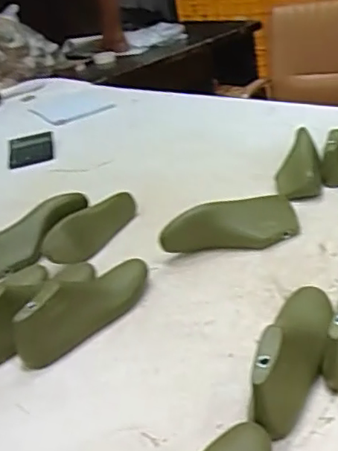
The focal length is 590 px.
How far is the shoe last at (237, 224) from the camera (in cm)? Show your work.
Opposite edges: (159, 236), (298, 220)
Physical span ≈ 24.1 cm
Span in pixels = √((298 − 159)² + (236 − 220)²) = 140 px
Depth = focal length × physical span ÷ span in pixels = 590 × 24.1 ÷ 140 = 101.6 cm
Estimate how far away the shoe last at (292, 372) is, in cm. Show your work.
Opposite edges: (316, 287), (268, 433)
Physical span ≈ 18.8 cm
Span in pixels = √((316 − 268)² + (433 − 287)²) = 154 px
Depth = focal length × physical span ÷ span in pixels = 590 × 18.8 ÷ 154 = 72.0 cm
